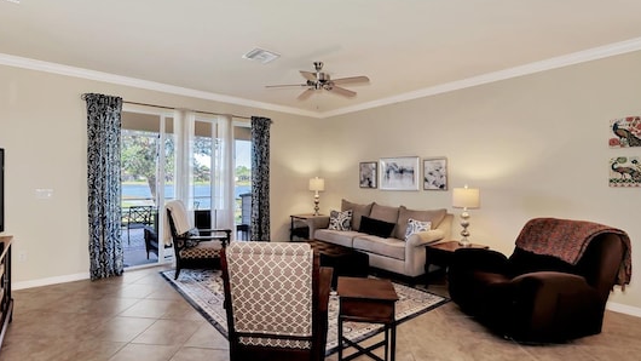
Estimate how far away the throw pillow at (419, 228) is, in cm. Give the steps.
Endpoints: (406, 228), (431, 228)
True size: about 36.7 cm
Size in the image = 431 - 406 = 25 px
Focal length: about 330 px
Depth = focal length * true size / size in the image = 330 * 36.7 / 25 = 484.4 cm
